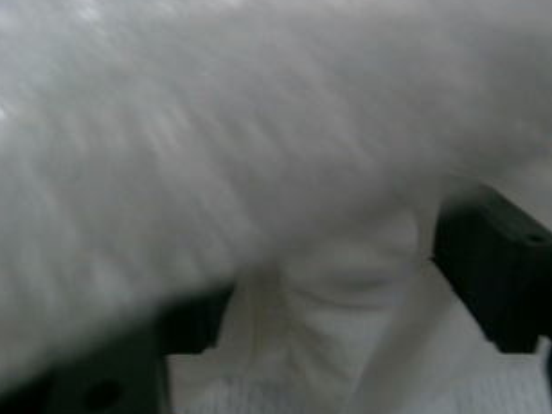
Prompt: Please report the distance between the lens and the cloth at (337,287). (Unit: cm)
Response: The cloth at (337,287) appears at a camera distance of 9 centimeters.

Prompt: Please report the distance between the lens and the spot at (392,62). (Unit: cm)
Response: The spot at (392,62) appears at a camera distance of 11 centimeters.

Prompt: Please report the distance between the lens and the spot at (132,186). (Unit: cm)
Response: The spot at (132,186) appears at a camera distance of 9 centimeters.

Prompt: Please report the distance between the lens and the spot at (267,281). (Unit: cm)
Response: The spot at (267,281) appears at a camera distance of 9 centimeters.

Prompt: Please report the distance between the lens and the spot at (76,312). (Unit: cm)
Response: The spot at (76,312) appears at a camera distance of 7 centimeters.

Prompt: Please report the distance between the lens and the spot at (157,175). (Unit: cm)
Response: The spot at (157,175) appears at a camera distance of 9 centimeters.

